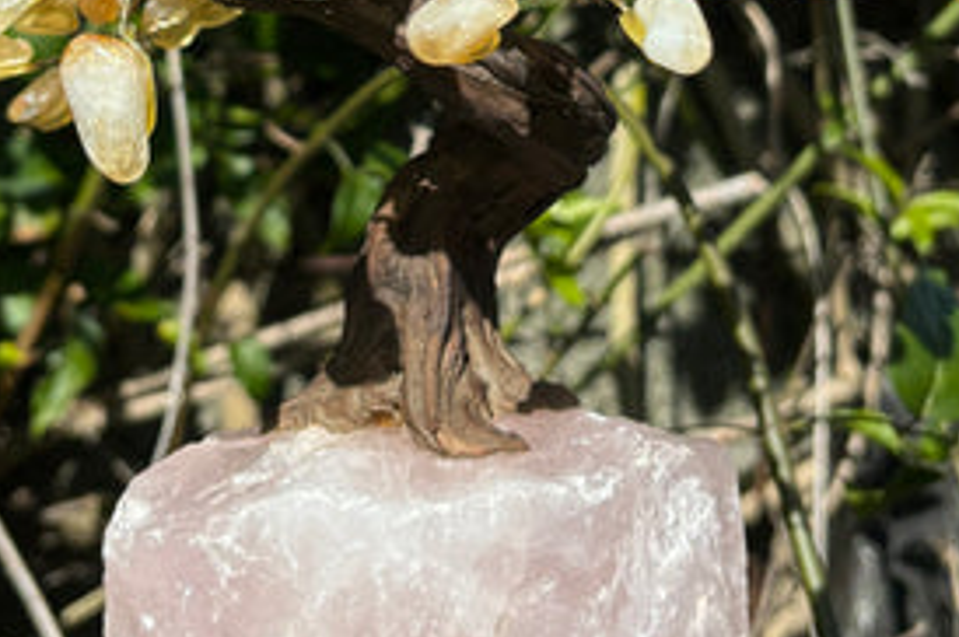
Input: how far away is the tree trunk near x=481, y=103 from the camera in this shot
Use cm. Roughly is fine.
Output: 55 centimetres
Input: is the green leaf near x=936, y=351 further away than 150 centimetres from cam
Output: No
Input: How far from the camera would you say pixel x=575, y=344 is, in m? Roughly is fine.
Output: 1.05 metres
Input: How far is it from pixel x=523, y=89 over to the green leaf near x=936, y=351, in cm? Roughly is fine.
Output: 30 centimetres
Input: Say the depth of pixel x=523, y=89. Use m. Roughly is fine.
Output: 0.56 metres
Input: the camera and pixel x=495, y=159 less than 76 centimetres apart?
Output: Yes
